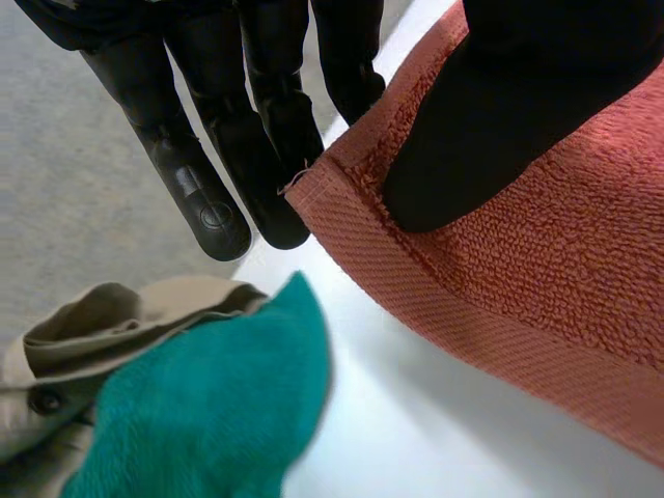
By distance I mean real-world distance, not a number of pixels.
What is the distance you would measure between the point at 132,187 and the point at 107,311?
1.053ft

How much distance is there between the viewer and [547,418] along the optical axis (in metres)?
0.158

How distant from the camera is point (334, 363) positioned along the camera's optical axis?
0.266 m

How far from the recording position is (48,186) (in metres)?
0.502

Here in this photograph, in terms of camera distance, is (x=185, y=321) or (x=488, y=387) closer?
(x=488, y=387)

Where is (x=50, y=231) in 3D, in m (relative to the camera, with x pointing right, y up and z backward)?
(-0.359, 0.026, -0.512)

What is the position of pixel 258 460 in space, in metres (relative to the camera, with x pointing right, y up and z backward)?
(-0.040, -0.111, -0.217)

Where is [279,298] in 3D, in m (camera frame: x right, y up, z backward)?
(-0.046, -0.040, -0.352)

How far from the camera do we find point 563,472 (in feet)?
0.471

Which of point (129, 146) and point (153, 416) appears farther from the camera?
point (129, 146)

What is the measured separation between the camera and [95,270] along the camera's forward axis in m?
0.540

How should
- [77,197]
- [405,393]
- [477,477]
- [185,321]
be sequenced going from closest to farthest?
[477,477] → [405,393] → [185,321] → [77,197]

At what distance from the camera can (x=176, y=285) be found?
0.357 meters

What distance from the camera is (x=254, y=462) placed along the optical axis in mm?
216

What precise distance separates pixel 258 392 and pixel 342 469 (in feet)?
0.200

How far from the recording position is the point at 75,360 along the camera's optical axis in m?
0.232

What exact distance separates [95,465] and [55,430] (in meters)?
0.072

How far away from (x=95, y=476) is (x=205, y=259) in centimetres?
42.7

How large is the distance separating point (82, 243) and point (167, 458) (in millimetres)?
430

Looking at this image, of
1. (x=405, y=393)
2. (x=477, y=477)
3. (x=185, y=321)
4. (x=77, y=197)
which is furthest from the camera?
(x=77, y=197)

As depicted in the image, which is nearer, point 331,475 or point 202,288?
point 331,475

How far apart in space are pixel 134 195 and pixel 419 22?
443 millimetres

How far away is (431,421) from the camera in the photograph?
190 millimetres
